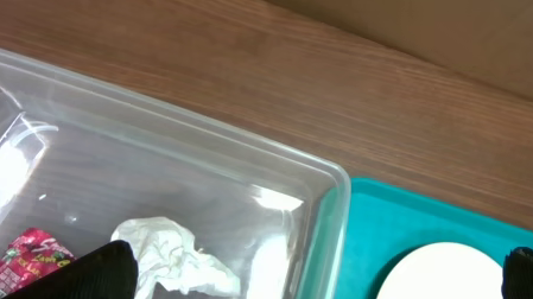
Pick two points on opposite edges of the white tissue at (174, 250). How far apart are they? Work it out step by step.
Physical size ≈ 6.0 cm
Edge pixels: (170, 220), (180, 293)
Apparent size = √((180 − 170)² + (293 − 220)²) = 74 px
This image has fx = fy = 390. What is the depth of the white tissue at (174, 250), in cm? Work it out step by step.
Depth = focal length × physical size ÷ apparent size = 390 × 6.0 ÷ 74 = 31.6 cm
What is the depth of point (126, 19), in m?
0.436
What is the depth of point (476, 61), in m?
0.507
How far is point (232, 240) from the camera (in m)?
0.373
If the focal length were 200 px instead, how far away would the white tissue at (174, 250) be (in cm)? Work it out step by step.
Depth = focal length × physical size ÷ apparent size = 200 × 6.0 ÷ 74 = 16.2 cm
